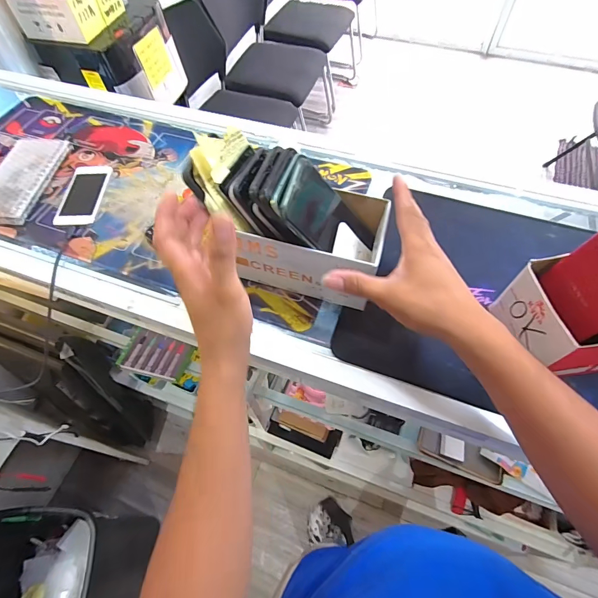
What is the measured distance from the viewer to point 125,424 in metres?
1.13

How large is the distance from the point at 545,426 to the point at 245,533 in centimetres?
27.1

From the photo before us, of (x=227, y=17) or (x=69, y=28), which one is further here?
(x=227, y=17)

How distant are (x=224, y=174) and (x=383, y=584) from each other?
15.31 inches

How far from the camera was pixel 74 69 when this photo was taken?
1038mm

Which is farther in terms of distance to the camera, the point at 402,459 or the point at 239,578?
the point at 402,459

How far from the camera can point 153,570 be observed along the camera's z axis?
0.30 meters

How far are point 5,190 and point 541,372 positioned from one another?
712 millimetres

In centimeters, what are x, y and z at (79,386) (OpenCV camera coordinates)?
(-58.0, 23.2, 95.1)

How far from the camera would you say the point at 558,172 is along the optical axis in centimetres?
209.9

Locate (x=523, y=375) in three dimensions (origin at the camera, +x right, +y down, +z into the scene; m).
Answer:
(0.178, 0.061, 0.285)

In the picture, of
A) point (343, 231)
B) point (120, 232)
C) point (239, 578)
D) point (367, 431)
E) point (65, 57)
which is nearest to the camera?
point (239, 578)

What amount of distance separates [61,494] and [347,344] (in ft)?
4.54

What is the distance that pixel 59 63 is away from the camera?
100.9cm

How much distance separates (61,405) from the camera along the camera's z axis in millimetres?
1379

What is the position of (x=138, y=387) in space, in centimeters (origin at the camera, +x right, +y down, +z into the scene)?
(-51.7, 28.3, 115.4)

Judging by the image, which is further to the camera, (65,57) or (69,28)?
(65,57)

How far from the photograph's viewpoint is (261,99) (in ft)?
5.94

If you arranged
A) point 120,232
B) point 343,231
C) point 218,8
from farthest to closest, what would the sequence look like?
point 218,8 → point 120,232 → point 343,231

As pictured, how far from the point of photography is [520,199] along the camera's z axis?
1.860 ft

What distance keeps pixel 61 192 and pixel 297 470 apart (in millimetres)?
1109

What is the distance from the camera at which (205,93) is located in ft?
5.98

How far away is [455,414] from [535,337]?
111 millimetres
